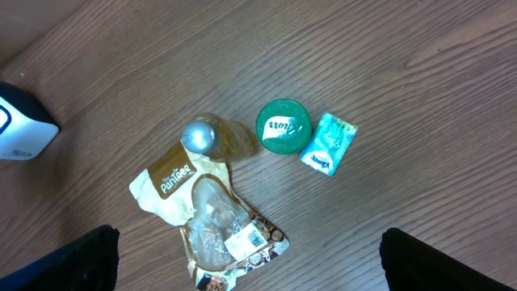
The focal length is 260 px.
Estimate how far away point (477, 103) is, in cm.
34.2
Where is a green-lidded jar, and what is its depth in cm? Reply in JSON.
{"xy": [284, 126], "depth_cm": 29.9}
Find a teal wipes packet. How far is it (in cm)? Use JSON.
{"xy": [321, 154], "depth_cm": 35.2}
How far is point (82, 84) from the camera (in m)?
0.45
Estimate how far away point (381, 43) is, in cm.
36.5
